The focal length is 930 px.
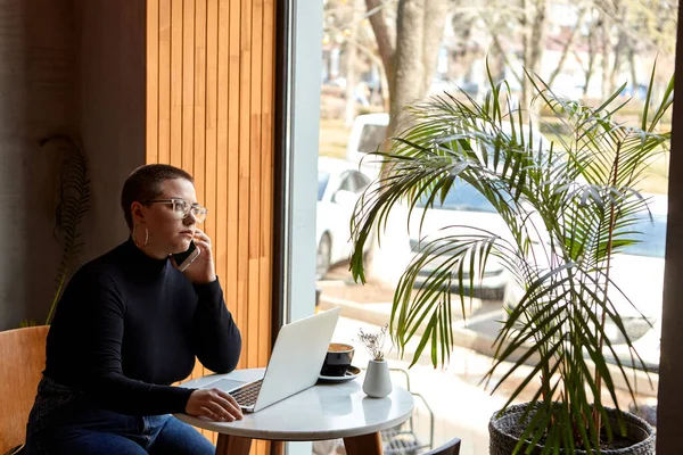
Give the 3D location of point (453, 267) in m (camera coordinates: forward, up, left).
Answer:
(3.13, -0.14, -0.38)

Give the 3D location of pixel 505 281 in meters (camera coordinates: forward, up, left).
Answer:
(3.12, -0.18, -0.55)

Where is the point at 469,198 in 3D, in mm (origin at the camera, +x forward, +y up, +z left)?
(3156, 99, -436)

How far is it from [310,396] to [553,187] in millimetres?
929

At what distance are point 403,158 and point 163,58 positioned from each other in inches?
49.8

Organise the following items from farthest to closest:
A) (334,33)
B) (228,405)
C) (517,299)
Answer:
1. (334,33)
2. (517,299)
3. (228,405)

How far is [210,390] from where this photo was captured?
2.51m

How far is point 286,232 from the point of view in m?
3.85

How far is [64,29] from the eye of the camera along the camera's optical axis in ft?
12.5

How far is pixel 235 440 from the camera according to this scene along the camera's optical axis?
104 inches

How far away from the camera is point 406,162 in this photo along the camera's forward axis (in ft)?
8.90

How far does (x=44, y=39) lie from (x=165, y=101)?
70 centimetres

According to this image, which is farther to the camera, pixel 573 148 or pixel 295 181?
pixel 295 181

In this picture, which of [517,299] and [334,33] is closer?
[517,299]

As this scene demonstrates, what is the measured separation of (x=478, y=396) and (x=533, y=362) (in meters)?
0.31

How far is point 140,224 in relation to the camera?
9.04 ft

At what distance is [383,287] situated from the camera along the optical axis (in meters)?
3.47

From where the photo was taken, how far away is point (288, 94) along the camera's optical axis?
379 cm

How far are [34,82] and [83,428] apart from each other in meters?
1.71

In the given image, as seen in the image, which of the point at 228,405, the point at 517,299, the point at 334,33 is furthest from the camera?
the point at 334,33

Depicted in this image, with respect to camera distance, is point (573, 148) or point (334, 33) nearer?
point (573, 148)

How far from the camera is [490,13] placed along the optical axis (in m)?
3.12

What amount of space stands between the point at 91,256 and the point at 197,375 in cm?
70
